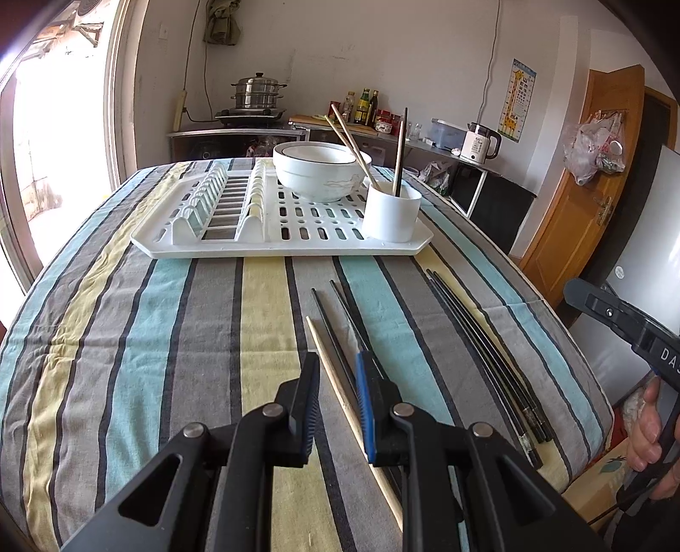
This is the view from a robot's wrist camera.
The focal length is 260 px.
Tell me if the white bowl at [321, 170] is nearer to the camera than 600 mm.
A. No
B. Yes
B
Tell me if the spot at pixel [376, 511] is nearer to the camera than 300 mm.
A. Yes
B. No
A
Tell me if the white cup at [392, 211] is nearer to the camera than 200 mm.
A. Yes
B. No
B
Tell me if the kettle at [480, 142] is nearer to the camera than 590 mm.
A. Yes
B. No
B
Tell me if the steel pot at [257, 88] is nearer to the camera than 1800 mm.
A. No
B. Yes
B
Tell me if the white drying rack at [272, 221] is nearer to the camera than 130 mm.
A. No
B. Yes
A
